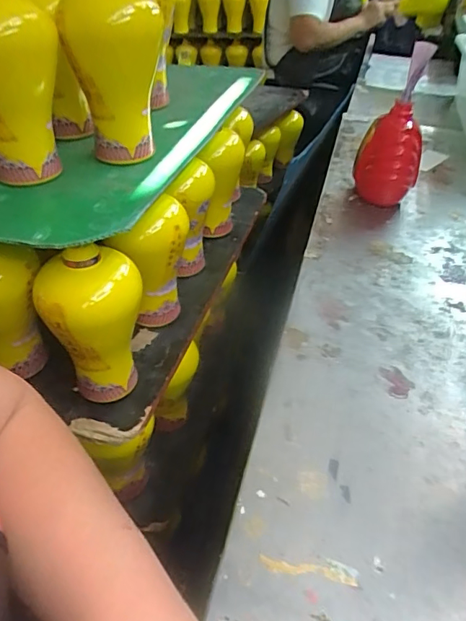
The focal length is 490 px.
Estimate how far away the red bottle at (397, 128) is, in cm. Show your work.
Edges: (418, 41), (376, 206)
Actual size ≈ 24.6 cm
Size in the image = √((418 − 376)² + (206 − 41)²) = 170 px
Distance = focal length × actual size / size in the image = 490 × 24.6 / 170 = 70.9 cm
